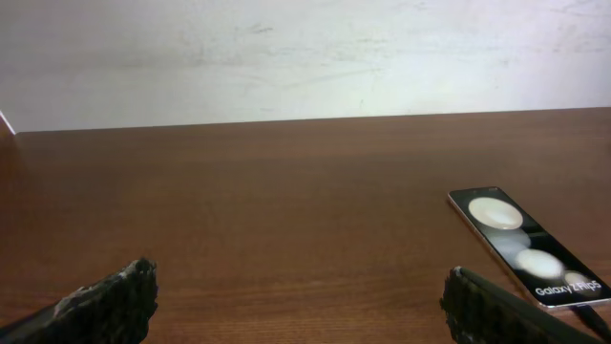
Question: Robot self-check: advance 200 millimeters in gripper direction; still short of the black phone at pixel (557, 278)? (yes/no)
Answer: No

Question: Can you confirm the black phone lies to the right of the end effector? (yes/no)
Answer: Yes

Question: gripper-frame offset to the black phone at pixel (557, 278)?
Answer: 232 millimeters right, then 140 millimeters down, then 142 millimeters forward

